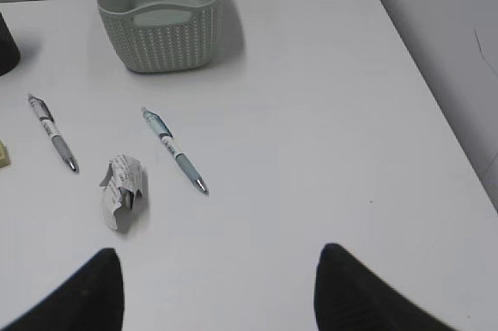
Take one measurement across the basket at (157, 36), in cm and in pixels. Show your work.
Physical size ≈ 12.9 cm
Opposite edges: (108, 36), (218, 36)
Apparent size = 218 − 108 = 110 px
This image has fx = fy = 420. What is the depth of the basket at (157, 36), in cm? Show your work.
Depth = focal length × physical size ÷ apparent size = 420 × 12.9 ÷ 110 = 49.3 cm
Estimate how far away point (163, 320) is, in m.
0.34
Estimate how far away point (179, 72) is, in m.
0.54
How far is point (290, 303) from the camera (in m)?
0.35
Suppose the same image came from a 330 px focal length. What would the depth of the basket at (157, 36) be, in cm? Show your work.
Depth = focal length × physical size ÷ apparent size = 330 × 12.9 ÷ 110 = 38.7 cm
